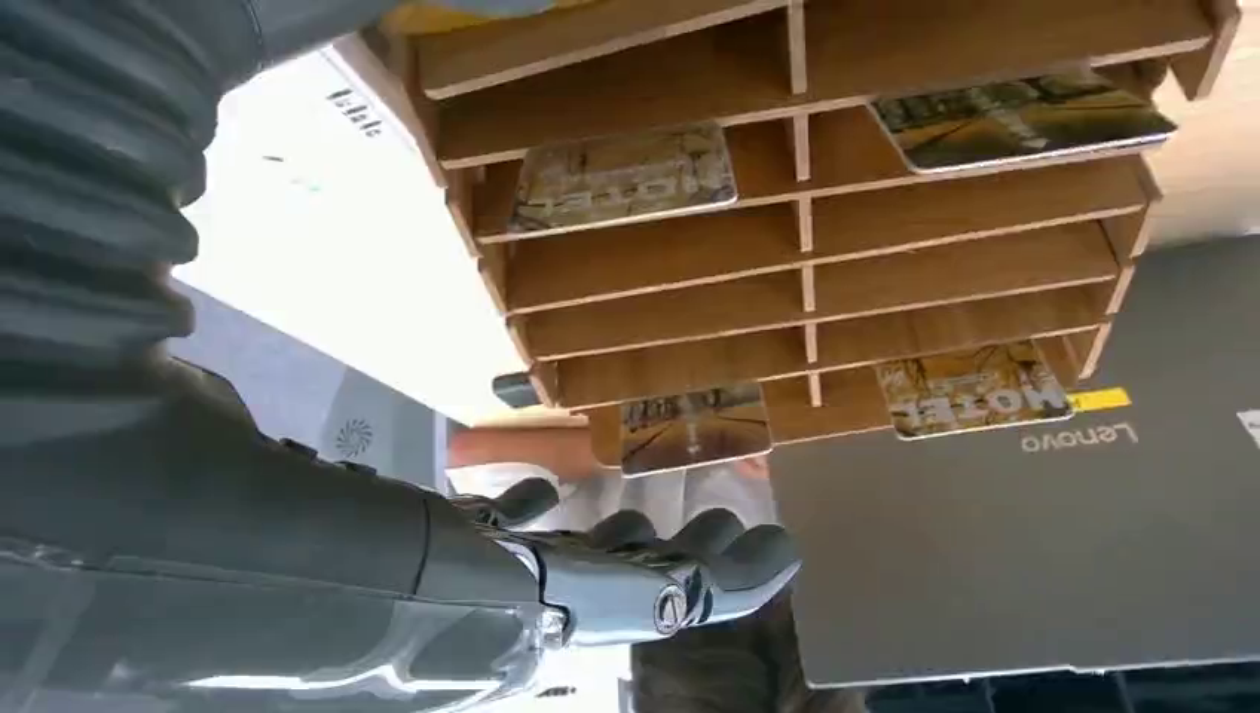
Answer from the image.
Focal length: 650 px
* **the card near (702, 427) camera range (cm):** 23.6
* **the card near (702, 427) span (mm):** 54
